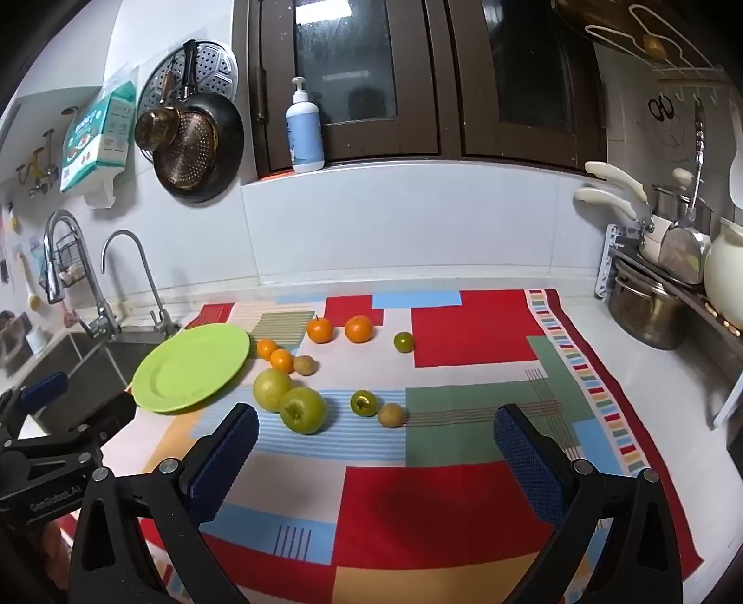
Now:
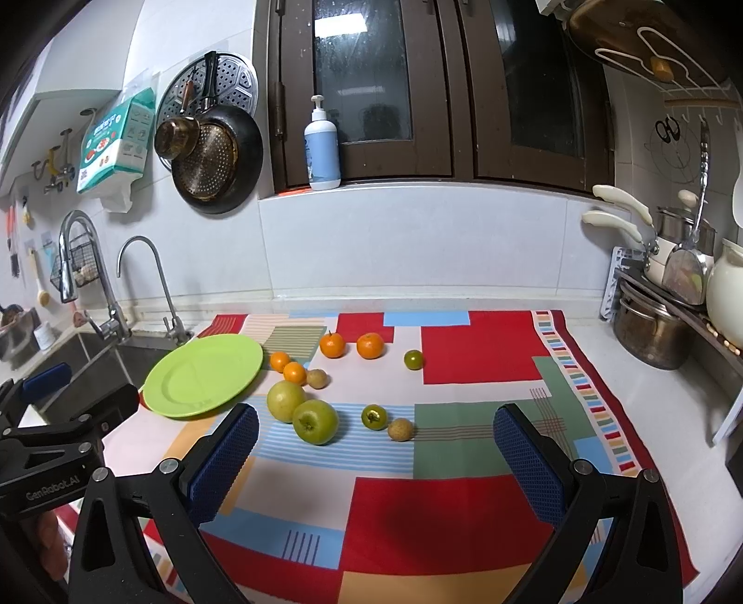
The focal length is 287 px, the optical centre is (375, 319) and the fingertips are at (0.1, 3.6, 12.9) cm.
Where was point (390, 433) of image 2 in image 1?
[381, 419]
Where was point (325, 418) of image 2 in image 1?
[312, 406]
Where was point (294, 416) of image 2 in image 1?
[281, 405]
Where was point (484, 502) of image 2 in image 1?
[480, 490]
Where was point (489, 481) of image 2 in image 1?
[485, 467]
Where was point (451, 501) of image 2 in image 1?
[445, 489]
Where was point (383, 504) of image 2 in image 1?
[376, 494]
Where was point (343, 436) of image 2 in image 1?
[333, 424]
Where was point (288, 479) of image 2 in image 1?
[277, 471]
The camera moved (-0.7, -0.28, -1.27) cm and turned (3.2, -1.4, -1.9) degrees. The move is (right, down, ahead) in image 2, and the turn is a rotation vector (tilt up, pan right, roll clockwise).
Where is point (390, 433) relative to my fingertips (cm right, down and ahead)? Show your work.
Match in image 1: (381, 419)
Lens distortion: small
With the camera's turn undone = (381, 419) rotated by (-3.2, 1.4, 1.9) degrees = (385, 438)
Disparity in x = 385 - 390 = -5 px, too small to triangulate
Estimated depth: about 28.6 cm
Right of the camera: about 1.6 cm
Down from the camera: about 11.9 cm
Offset = (right, down, depth) - fingertips = (1.6, 11.9, 28.6) - (0.1, 3.6, 12.9) = (1.5, 8.3, 15.7) cm
Would closing now pinch that exact spot? no
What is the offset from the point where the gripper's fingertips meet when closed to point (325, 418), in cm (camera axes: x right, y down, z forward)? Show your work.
Match in image 1: (312, 406)
Lens distortion: small
With the camera's turn undone = (312, 406) rotated by (-3.2, 1.4, 1.9) degrees = (315, 421)
Disparity in x = 315 - 325 = -10 px
Pixels from centre = 315 - 375 = -60 px
Depth = (focal length * move right - pixels from centre * move ahead) / disparity = (287 * (-0.7) - (-60) * (-1.27)) / (-10) = (-200.9 - 76.2) / (-10) = -277.1 / (-10) = 27.7 cm
Right of the camera: about -5.1 cm
Down from the camera: about 10.0 cm
Offset = (right, down, depth) - fingertips = (-5.1, 10.0, 27.7) - (0.1, 3.6, 12.9) = (-5.2, 6.4, 14.8) cm
Would closing now pinch that exact spot? no
